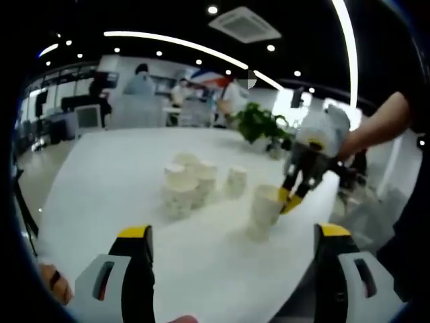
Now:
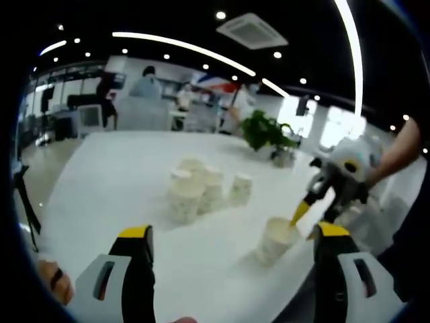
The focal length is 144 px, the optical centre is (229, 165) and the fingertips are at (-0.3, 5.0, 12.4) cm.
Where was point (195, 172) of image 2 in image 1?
[189, 166]
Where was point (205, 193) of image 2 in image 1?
[198, 187]
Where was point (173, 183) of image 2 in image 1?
[166, 178]
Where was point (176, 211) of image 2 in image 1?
[169, 206]
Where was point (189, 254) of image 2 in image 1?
[185, 249]
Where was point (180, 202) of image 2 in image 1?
[173, 197]
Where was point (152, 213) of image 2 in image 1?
[149, 210]
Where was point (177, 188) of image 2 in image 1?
[170, 183]
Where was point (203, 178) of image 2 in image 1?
[197, 172]
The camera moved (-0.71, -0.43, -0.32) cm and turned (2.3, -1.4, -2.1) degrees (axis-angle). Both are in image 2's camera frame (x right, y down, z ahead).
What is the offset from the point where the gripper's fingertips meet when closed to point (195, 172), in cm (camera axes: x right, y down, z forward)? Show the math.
In image 1: (189, 166)
Lens distortion: small
With the camera's turn undone = (189, 166) rotated by (-2.3, 1.4, 2.1) degrees = (193, 170)
Parallax in x = 193 − 195 = -2 px, too small to triangulate
Depth by eye ≈ 35.1 cm
Right of the camera ≈ -8.5 cm
Down from the camera ≈ 1.8 cm
Offset = (right, down, depth) − fingertips = (-8.5, 1.8, 35.1) − (-0.3, 5.0, 12.4) = (-8.2, -3.2, 22.7) cm
Between the fingers? no
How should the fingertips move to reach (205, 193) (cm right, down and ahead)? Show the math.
In image 1: (198, 187)
Lens distortion: small
With the camera's turn undone = (198, 187) rotated by (-2.3, 1.4, 2.1) degrees = (201, 192)
Parallax in x = 201 − 205 = -4 px, too small to triangulate
Depth by eye ≈ 31.8 cm
Right of the camera ≈ -5.5 cm
Down from the camera ≈ 6.4 cm
Offset = (right, down, depth) − fingertips = (-5.5, 6.4, 31.8) − (-0.3, 5.0, 12.4) = (-5.2, 1.4, 19.4) cm
Between the fingers? no
